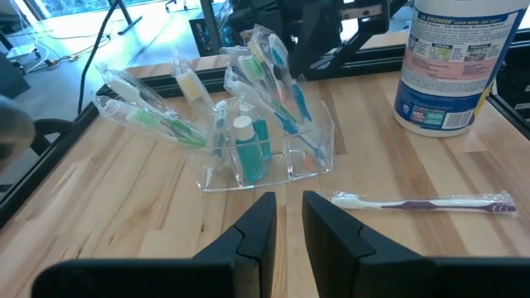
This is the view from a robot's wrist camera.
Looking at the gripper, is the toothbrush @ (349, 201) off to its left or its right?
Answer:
right
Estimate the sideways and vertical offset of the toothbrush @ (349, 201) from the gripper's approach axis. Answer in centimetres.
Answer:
right: 8.6 cm and down: 10.7 cm
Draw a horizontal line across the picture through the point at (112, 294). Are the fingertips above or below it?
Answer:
above
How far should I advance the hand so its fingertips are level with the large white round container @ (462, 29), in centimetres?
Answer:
20.7 cm
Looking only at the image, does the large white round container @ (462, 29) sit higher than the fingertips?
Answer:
yes
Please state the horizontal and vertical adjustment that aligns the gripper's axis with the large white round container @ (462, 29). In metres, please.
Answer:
right: 0.193 m and up: 0.081 m
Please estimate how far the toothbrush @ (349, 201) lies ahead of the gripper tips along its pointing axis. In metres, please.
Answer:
0.180 m
